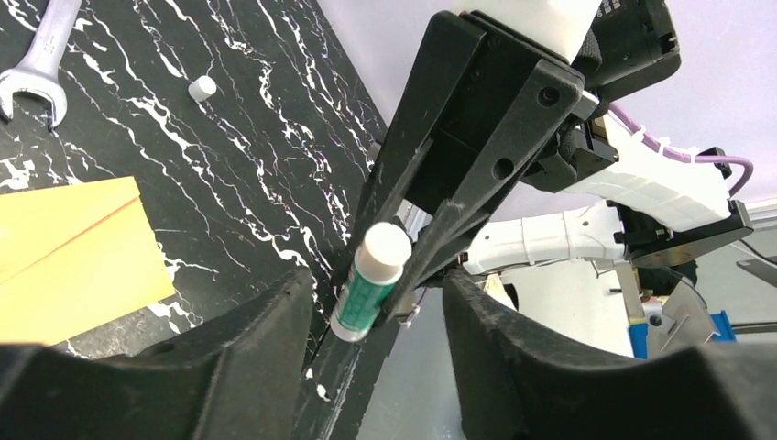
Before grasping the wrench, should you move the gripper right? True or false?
False.
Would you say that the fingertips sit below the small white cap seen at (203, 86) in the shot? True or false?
True.
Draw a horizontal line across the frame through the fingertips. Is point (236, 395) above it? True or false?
False.
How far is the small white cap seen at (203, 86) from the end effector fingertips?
Roughly 35.4 centimetres.
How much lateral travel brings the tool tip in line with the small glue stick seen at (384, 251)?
It's 0.3 centimetres to the right.
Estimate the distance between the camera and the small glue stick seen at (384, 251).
It's about 13.2 centimetres away.
